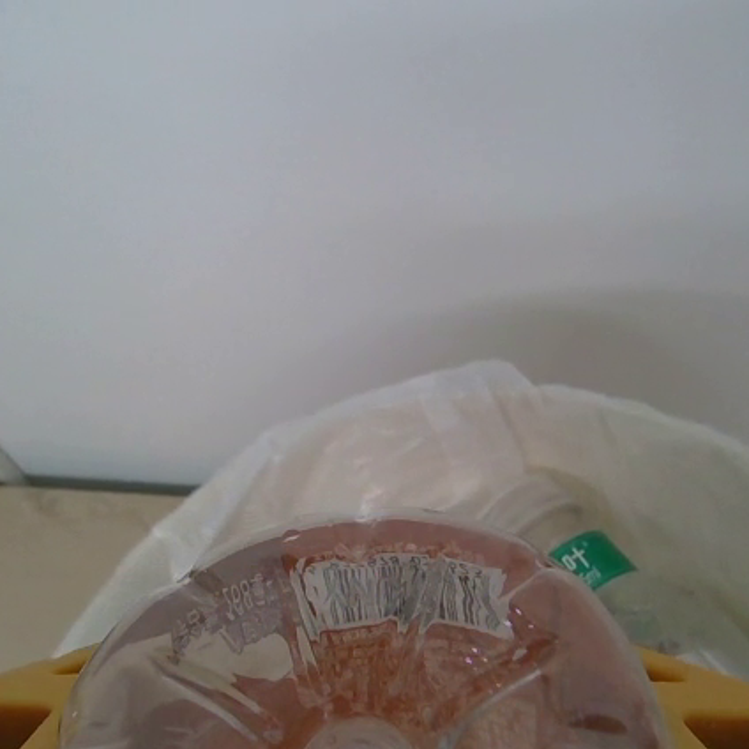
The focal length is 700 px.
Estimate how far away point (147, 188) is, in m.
0.39
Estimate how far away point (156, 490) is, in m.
0.66
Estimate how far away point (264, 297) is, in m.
0.44
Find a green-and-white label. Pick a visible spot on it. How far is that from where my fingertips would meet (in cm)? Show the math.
Where the fingertips would meet: pixel (375, 670), depth ≈ 9.4 cm
Green-and-white label: pixel (590, 562), depth ≈ 24.4 cm
Ahead = object depth − fingertip depth = 24.4 − 9.4 = 15.0 cm
Right of the fingertips ≈ 7.7 cm
Down from the fingertips ≈ 1.6 cm
Straight-line distance = √(ahead² + right² + down²) = √(15.0² + 7.7² + 1.6²) = 16.9 cm
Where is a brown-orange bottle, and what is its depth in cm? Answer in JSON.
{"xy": [366, 691], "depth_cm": 6.4}
